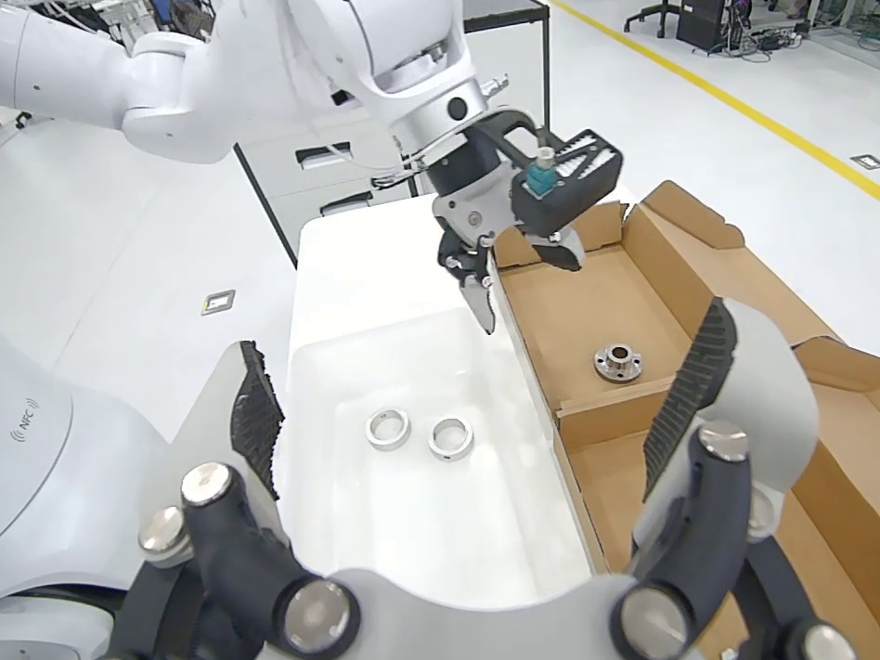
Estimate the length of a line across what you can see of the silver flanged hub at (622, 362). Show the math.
Actual size ≈ 5.7 cm
Opposite edges: (594, 362), (641, 362)
Size in the image = 641 - 594 = 47 px
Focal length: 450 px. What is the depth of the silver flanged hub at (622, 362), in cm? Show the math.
Depth = focal length · actual size / size in the image = 450 · 5.7 / 47 = 54.6 cm
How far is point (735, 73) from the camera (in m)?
2.813
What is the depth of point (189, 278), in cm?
190.4
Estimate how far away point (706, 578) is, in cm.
6.3
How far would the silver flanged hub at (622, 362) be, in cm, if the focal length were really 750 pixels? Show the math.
Depth = focal length · actual size / size in the image = 750 · 5.7 / 47 = 91.0 cm
